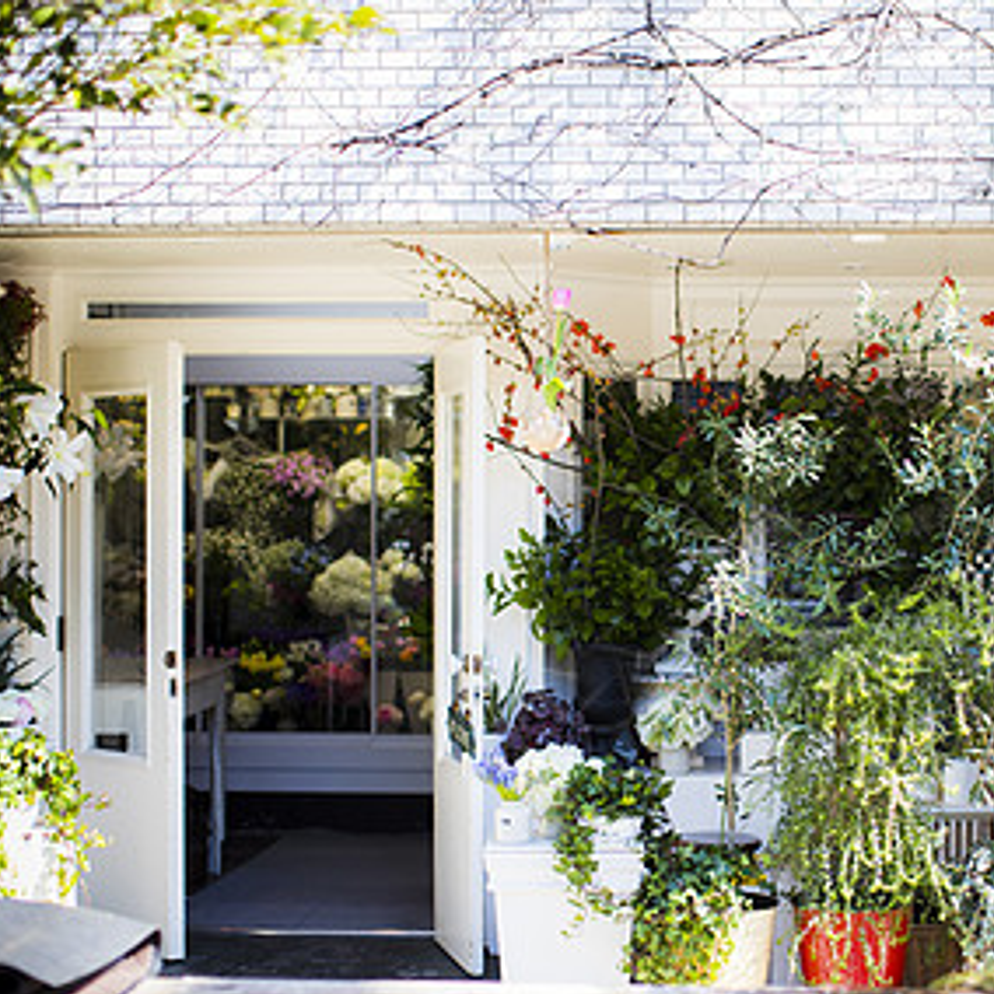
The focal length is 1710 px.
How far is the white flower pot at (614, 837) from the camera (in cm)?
534.4
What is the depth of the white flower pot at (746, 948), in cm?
518.4
